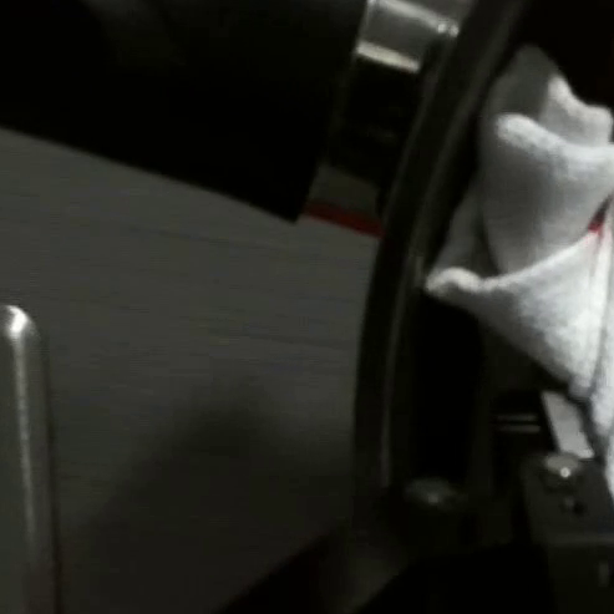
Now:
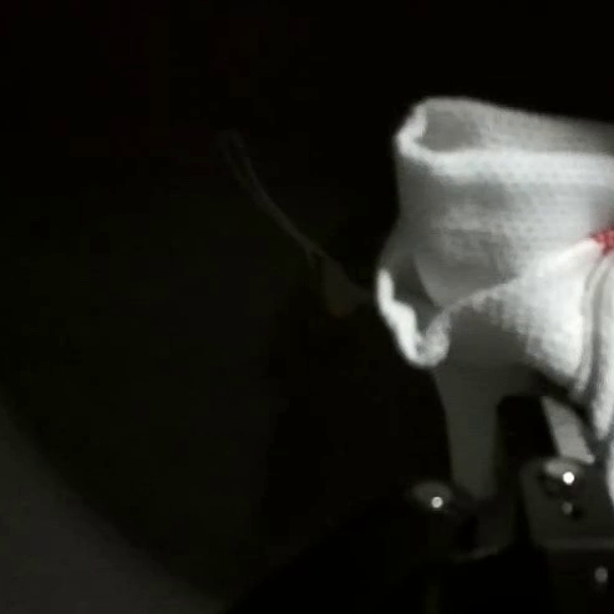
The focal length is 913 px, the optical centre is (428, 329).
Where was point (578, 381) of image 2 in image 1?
moved
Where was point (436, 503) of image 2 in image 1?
on the gripper
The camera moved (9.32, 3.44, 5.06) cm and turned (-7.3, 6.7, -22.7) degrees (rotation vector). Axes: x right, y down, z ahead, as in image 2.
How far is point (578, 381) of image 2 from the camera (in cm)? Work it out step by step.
Same point in image 1: it moved, so can't triangulate
Depth: about 14.6 cm
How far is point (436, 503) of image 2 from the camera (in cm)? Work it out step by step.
Same point in image 1: it moves with the camera, so can't triangulate
Depth: about 12.1 cm
